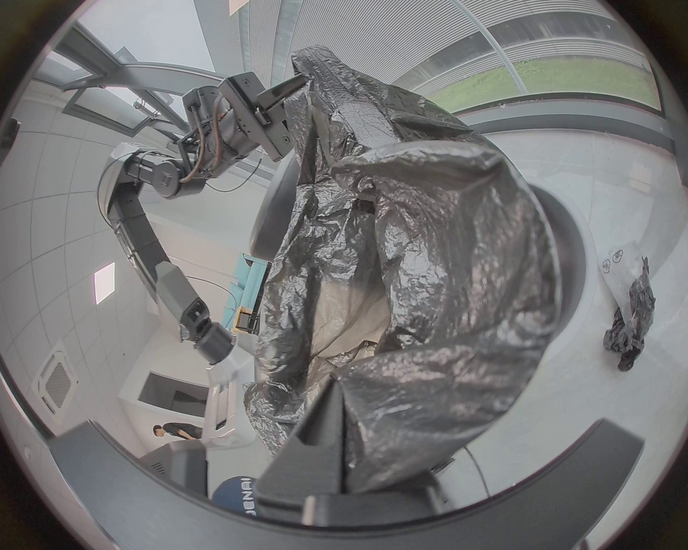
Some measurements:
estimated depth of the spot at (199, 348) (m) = 0.320
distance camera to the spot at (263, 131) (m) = 0.152
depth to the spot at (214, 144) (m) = 0.162
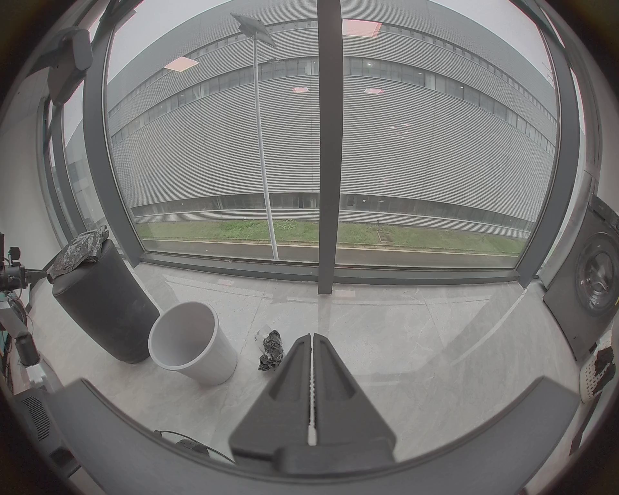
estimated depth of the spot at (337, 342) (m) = 0.576
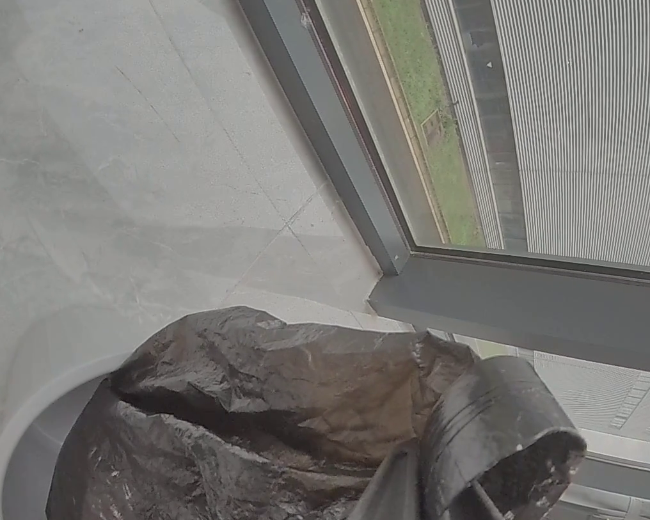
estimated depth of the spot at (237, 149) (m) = 0.466
